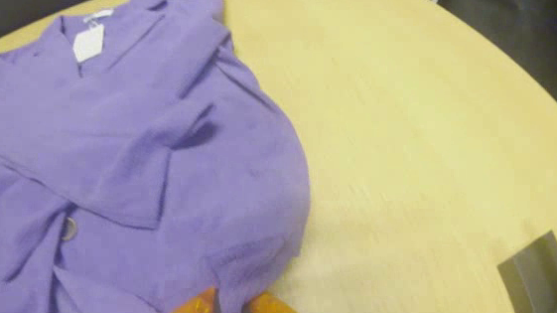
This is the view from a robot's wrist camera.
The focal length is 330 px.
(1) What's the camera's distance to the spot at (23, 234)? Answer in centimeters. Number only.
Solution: 18.2
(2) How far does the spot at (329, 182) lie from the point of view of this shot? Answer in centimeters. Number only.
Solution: 24.1
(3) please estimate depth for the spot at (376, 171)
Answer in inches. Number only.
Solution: 9.7
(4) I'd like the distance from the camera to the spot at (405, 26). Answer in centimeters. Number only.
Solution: 38.2
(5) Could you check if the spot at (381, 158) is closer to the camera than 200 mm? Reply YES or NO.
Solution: NO
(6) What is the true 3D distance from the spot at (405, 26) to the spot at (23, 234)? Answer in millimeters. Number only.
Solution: 500
